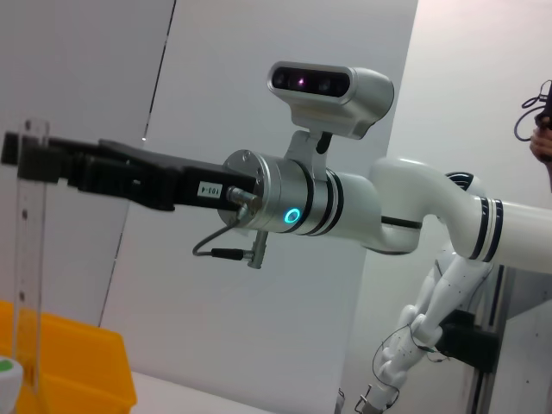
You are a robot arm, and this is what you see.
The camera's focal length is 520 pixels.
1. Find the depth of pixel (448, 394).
Approx. 2.4 m
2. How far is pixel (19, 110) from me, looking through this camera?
Approx. 0.6 m
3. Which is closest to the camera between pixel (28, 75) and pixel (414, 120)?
Pixel (28, 75)
